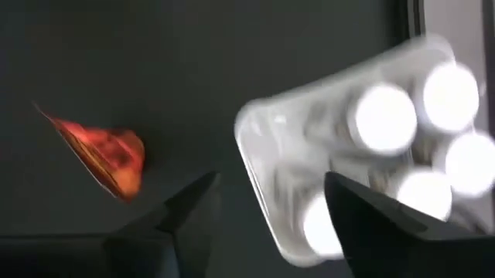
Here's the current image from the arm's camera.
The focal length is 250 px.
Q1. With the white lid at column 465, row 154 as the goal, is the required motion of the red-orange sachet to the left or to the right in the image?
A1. right

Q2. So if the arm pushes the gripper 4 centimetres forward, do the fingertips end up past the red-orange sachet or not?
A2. no

